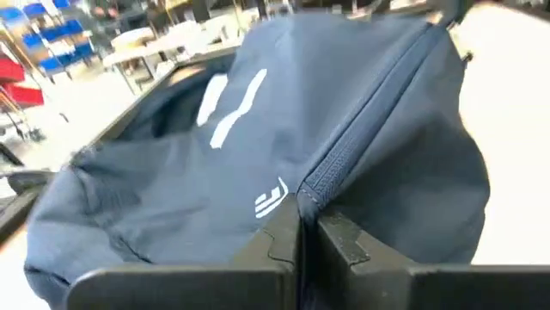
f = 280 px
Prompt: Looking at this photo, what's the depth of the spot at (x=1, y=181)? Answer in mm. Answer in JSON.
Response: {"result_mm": 395}

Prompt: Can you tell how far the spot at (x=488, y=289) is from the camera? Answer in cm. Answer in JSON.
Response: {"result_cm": 3.5}

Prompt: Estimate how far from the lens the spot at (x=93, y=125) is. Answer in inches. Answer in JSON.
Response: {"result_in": 142.3}

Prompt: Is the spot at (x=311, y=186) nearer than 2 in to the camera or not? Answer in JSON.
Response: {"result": false}

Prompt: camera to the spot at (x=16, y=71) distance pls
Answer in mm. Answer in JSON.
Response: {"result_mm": 3696}

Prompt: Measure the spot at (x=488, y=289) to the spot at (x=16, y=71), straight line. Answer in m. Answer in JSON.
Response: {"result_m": 5.215}

